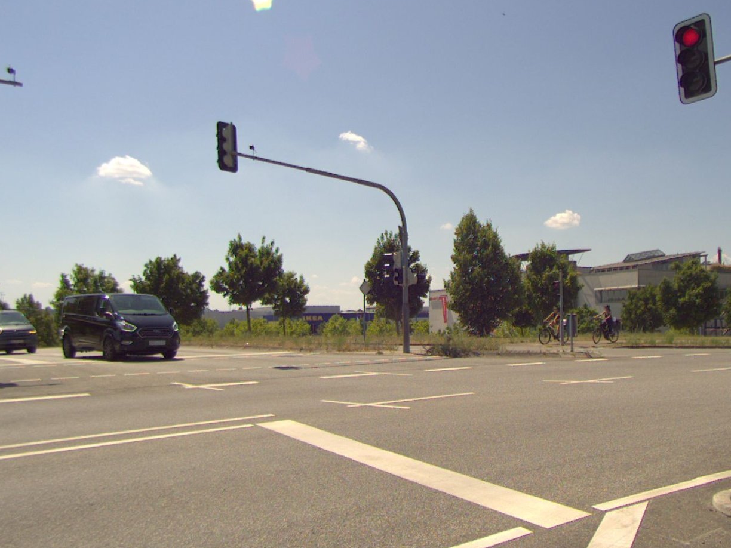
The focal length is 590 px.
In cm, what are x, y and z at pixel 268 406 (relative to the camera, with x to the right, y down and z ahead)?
(-137, 180, 829)

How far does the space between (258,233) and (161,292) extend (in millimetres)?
15779

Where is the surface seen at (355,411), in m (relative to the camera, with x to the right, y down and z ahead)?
(-0.13, 1.83, 8.09)

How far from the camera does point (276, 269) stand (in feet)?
159

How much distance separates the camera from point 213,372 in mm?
12476

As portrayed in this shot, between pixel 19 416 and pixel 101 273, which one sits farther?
pixel 101 273

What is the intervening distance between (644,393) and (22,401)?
32.8ft

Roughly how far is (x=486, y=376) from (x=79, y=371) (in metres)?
8.58

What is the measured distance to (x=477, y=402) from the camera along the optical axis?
8838 millimetres

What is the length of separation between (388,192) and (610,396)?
488 inches

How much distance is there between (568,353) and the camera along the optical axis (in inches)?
735

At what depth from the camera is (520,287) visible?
4598cm

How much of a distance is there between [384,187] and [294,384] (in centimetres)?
1113

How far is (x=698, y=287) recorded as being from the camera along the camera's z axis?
43.7m

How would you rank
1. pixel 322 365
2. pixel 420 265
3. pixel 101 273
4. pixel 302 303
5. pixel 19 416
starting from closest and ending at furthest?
pixel 19 416, pixel 322 365, pixel 420 265, pixel 302 303, pixel 101 273

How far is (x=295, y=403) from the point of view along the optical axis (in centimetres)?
866

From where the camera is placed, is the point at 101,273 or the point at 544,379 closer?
the point at 544,379

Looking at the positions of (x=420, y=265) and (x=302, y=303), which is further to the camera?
(x=302, y=303)

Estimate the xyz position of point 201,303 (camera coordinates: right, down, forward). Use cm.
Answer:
(-1639, 288, 5981)

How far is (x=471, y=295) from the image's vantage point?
38329 mm

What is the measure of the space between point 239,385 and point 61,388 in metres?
2.90

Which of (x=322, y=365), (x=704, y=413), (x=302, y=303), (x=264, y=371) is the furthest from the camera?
(x=302, y=303)

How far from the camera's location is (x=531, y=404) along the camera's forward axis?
881cm
